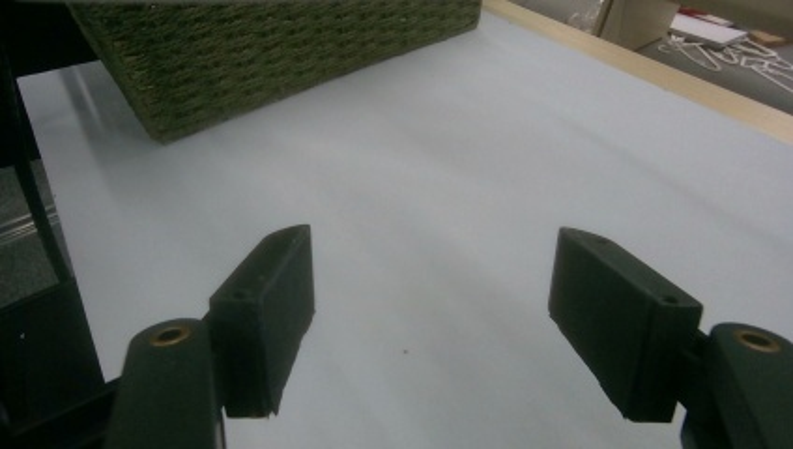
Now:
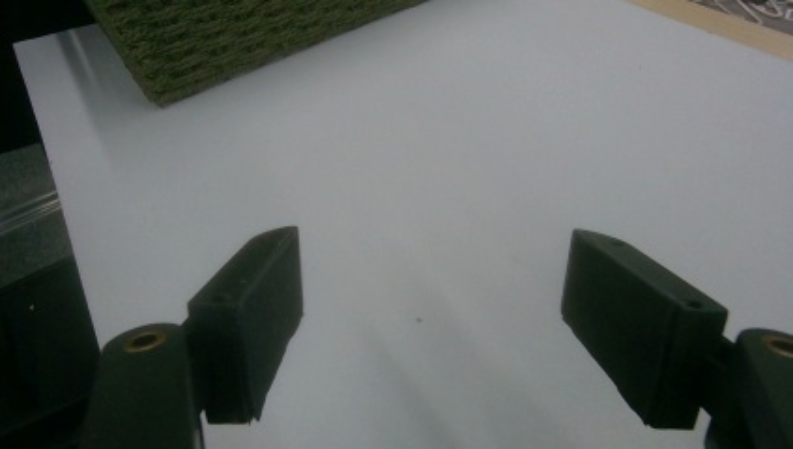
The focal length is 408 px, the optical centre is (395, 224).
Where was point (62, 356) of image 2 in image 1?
[55, 385]
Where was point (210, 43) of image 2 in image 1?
[212, 87]
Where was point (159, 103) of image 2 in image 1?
[162, 141]
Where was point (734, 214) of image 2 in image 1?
[683, 256]
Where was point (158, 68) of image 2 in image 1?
[162, 109]
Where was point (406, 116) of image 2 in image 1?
[394, 160]
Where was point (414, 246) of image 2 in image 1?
[401, 282]
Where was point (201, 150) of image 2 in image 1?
[201, 187]
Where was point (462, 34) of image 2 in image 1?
[446, 83]
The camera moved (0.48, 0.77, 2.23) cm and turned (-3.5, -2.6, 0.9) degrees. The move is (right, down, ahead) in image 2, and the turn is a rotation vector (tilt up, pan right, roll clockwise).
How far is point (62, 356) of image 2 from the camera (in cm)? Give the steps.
In image 1: (55, 385)
Lens distortion: small
Without the rotation = (55, 385) rotated by (3.5, 2.6, -0.9) degrees = (94, 357)
Parallax in x = 94 − 62 = 32 px
Pixels from centre = 94 − 395 = -301 px
Depth = (focal length × move right − pixels from centre × move ahead) / parallax = (408 × 0.48 − (-301) × 2.23) / 32 = (195.84 − (-671.23)) / 32 = 867.07 / 32 = 27.1 cm
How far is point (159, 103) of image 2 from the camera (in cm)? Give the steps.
In image 1: (162, 141)
Lens distortion: small
Without the rotation = (162, 141) rotated by (3.5, 2.6, -0.9) degrees = (181, 121)
Parallax in x = 181 − 159 = 22 px
Pixels from centre = 181 − 395 = -214 px
Depth = (focal length × move right − pixels from centre × move ahead) / parallax = (408 × 0.48 − (-214) × 2.23) / 22 = (195.84 − (-477.22)) / 22 = 673.06 / 22 = 30.6 cm
